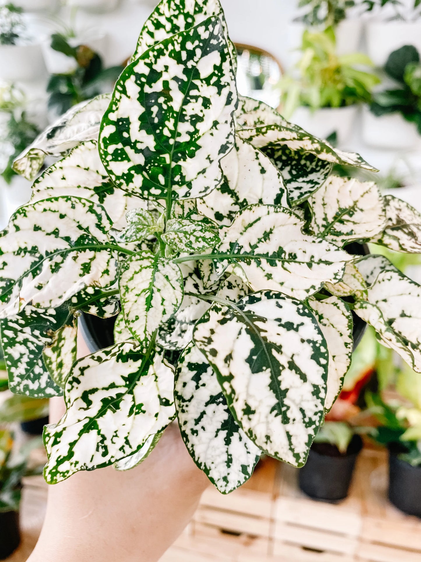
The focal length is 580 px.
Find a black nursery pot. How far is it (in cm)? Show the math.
Position in the image: (329, 471)
Opposite edges: (308, 495), (359, 435)
Apparent span = √((359 − 308)² + (495 − 435)²) = 79 px
Physical span ≈ 14.7 cm
Distance from the camera = focal length × physical span ÷ apparent span = 580 × 14.7 ÷ 79 = 107.9 cm
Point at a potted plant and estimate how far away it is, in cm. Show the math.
Position in the image: (326, 87)
Opposite edges: (326, 137), (328, 28)
Apparent span = √((328 − 326)² + (137 − 28)²) = 109 px
Physical span ≈ 22.2 cm
Distance from the camera = focal length × physical span ÷ apparent span = 580 × 22.2 ÷ 109 = 118.1 cm
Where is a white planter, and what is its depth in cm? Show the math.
Position in the image: (69, 62)
Opposite edges: (45, 64), (106, 38)
Apparent span = √((106 − 45)² + (64 − 38)²) = 66 px
Physical span ≈ 15.7 cm
Distance from the camera = focal length × physical span ÷ apparent span = 580 × 15.7 ÷ 66 = 138.0 cm
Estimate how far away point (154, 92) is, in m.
0.52
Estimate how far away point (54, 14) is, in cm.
143.2
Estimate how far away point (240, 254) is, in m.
0.56
